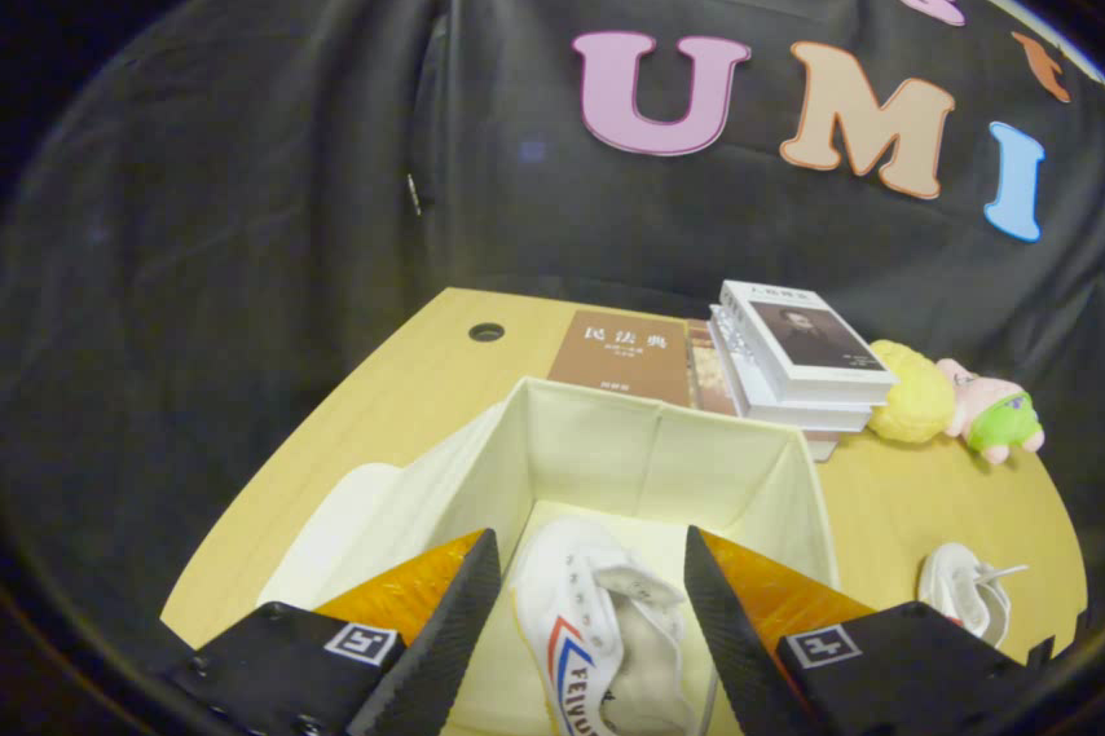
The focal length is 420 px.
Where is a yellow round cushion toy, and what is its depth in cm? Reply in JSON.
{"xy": [914, 415], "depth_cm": 43.9}
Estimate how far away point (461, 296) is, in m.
0.703
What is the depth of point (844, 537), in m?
0.358
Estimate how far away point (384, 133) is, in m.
0.596
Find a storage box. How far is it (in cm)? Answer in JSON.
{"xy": [637, 465], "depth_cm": 30.5}
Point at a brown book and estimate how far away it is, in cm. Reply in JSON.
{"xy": [620, 355], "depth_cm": 53.7}
